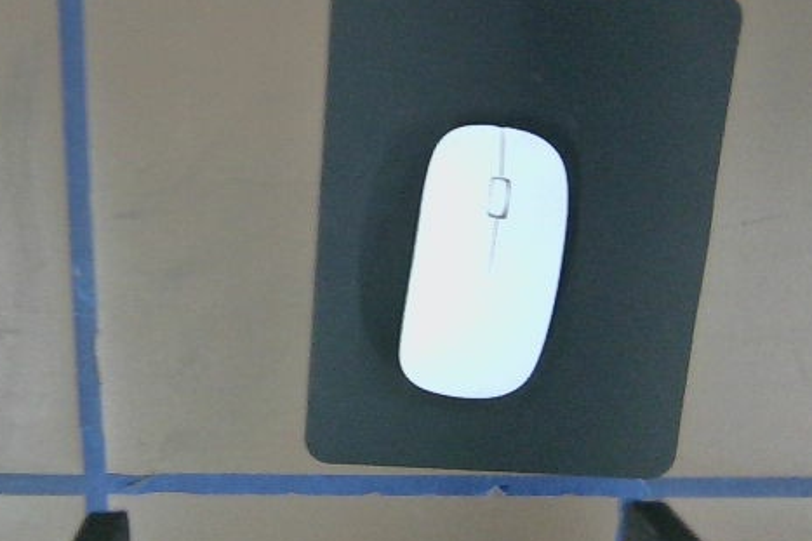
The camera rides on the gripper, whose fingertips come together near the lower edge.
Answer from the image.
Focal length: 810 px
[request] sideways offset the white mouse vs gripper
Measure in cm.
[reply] Right 6 centimeters.
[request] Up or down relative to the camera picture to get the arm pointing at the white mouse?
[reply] Up.
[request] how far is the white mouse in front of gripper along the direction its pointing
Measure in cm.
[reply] 16 centimeters.
